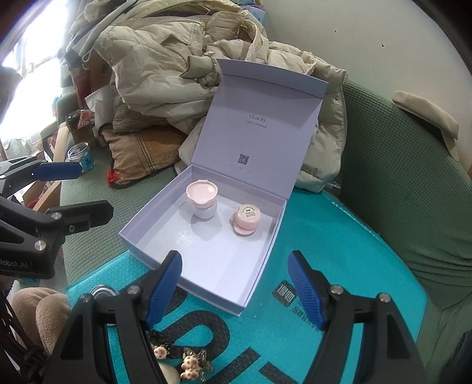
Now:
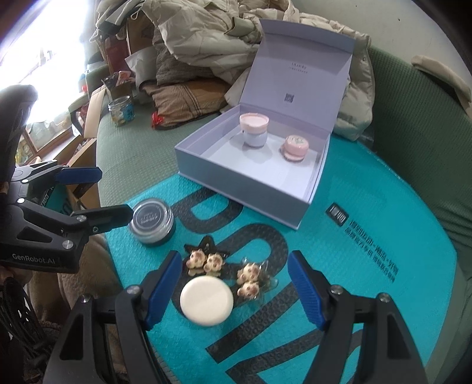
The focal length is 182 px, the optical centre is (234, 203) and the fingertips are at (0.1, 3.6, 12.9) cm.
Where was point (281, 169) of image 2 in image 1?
[229, 246]
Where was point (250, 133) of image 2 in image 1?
[198, 207]
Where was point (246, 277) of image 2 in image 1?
[186, 366]
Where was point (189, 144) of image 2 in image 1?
[132, 227]
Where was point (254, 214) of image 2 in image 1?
[198, 301]
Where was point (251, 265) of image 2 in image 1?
[190, 358]
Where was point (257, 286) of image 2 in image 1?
[196, 373]
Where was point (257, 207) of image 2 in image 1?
[200, 295]
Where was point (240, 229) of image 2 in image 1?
[184, 315]
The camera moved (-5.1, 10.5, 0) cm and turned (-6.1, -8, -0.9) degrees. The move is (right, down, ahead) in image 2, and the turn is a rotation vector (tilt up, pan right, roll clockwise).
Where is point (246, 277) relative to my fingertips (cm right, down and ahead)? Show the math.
Same point in image 1: (186, 366)
Lens distortion: too large to triangulate
Estimated depth ≈ 17.5 cm
Right of the camera ≈ 1.2 cm
Down from the camera ≈ 7.6 cm
From the fingertips = (right, down, depth) - fingertips = (1.2, 7.6, 17.5) - (0.1, 3.6, 12.9) = (1.1, 4.0, 4.6) cm
Would closing now pinch that exact spot? no
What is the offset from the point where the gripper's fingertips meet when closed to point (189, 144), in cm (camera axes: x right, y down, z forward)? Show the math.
Same point in image 1: (132, 227)
Lens distortion: too large to triangulate
Estimated depth ≈ 29.2 cm
Right of the camera ≈ -7.6 cm
Down from the camera ≈ -10.1 cm
From the fingertips = (right, down, depth) - fingertips = (-7.6, -10.1, 29.2) - (0.1, 3.6, 12.9) = (-7.7, -13.7, 16.3) cm
Would closing now pinch that exact spot? no
